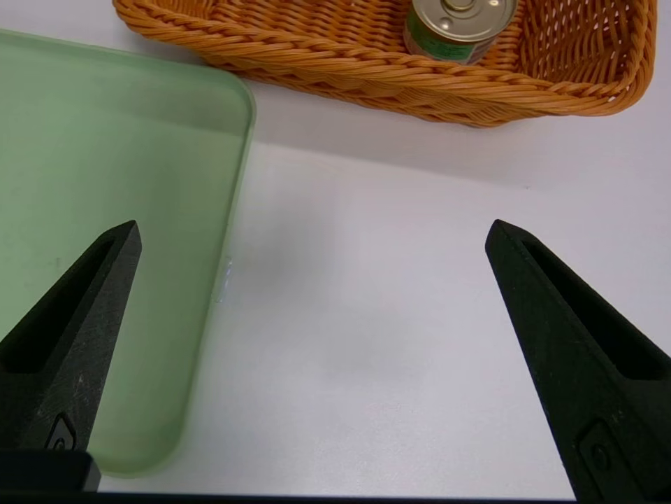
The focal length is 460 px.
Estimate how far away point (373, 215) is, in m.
0.309
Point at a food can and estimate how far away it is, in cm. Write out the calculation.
Location: (453, 26)
Endpoints: (405, 32), (500, 32)
Size in pixels = 500 − 405 = 95 px
Physical size ≈ 5.9 cm
Depth = focal length × physical size ÷ size in pixels = 460 × 5.9 ÷ 95 = 28.6 cm
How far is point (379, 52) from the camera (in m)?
0.234
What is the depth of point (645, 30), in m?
0.238
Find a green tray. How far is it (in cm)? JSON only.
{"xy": [12, 141], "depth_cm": 31.3}
